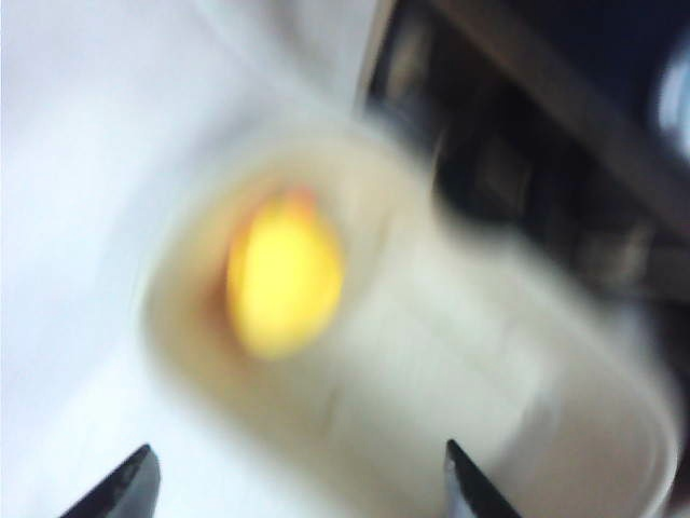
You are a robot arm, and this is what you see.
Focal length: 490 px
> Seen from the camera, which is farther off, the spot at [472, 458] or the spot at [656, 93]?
The spot at [472, 458]
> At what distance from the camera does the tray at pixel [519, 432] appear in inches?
About 8.4 in
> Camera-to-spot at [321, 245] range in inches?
About 6.6 in
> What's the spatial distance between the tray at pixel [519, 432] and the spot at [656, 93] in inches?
About 6.2 in
